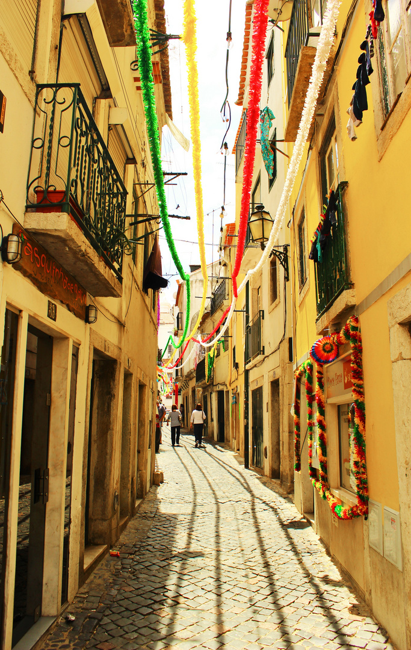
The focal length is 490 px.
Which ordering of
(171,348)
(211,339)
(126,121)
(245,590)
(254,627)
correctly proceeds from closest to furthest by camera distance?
(254,627), (245,590), (126,121), (211,339), (171,348)

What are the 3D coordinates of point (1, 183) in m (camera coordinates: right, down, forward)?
(-1.28, -0.89, 3.11)

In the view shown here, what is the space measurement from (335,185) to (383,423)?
335 cm

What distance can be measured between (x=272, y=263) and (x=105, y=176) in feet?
26.3

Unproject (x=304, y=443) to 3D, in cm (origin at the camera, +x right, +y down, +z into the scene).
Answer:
(164, 197, 823)

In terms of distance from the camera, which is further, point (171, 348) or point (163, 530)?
point (171, 348)

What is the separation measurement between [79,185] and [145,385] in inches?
253

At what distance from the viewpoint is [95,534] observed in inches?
243

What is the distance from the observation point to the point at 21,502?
3.92 meters

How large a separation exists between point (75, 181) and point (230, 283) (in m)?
19.3

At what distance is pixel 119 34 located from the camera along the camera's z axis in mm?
5828

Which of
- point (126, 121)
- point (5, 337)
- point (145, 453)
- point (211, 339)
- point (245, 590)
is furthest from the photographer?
point (211, 339)

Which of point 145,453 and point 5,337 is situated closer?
point 5,337

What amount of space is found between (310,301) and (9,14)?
212 inches

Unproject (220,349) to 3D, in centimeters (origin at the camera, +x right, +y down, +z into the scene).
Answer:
(82, 133, 2708)

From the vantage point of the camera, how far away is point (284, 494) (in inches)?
397

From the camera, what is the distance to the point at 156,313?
14602 millimetres

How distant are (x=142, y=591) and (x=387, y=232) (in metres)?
4.03

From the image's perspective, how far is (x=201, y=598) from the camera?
4.64 metres

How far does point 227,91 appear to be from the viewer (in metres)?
4.96

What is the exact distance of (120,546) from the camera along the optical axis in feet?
21.1

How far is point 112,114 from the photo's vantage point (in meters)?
6.62

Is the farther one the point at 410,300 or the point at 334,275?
the point at 334,275
